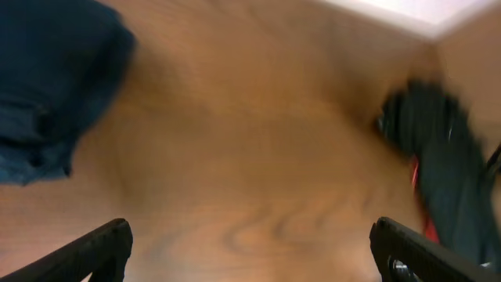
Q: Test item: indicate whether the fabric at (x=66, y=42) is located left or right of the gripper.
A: Left.
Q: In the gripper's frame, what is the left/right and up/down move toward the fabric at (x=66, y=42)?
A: Left 8.9 in and up 1.8 in.
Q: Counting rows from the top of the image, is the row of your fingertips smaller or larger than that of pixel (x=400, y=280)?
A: Smaller.
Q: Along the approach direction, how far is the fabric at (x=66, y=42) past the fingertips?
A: 10.2 in.
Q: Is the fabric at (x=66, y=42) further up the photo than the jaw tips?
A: Yes.
